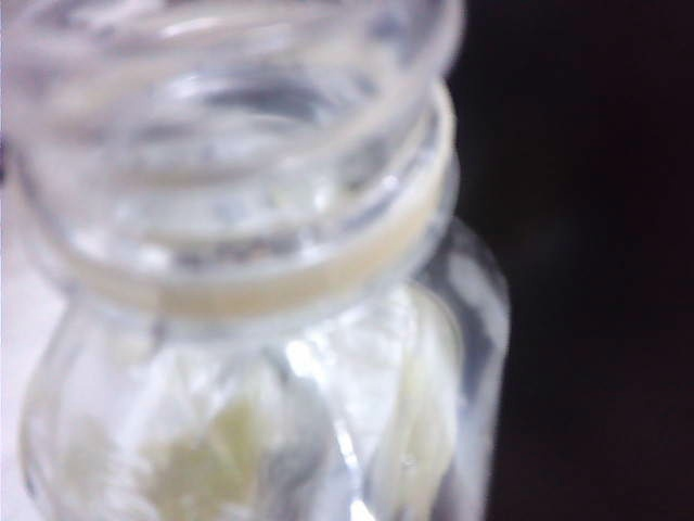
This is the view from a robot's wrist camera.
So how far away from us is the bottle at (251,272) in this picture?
About 22.6 centimetres.
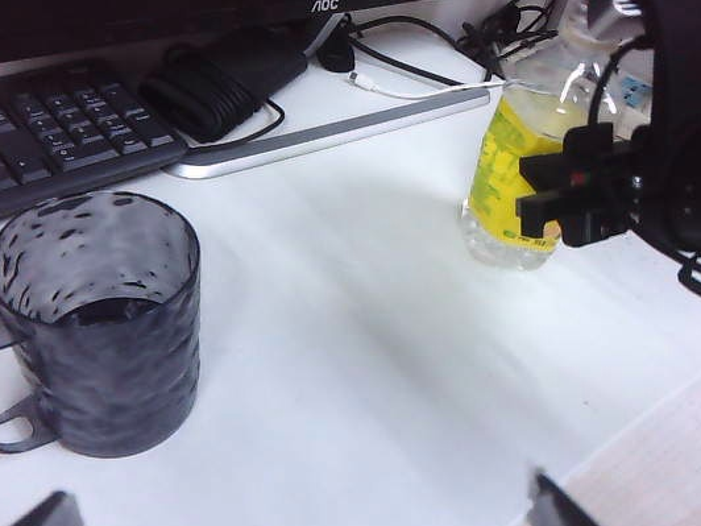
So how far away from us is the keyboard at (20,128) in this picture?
About 39.4 centimetres.
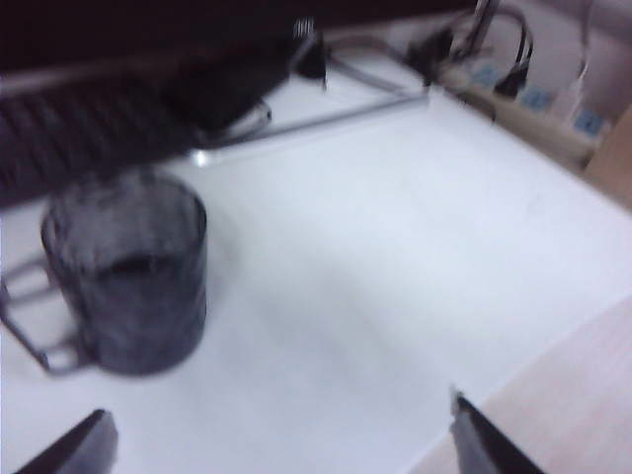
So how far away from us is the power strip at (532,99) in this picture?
About 68.0 centimetres.
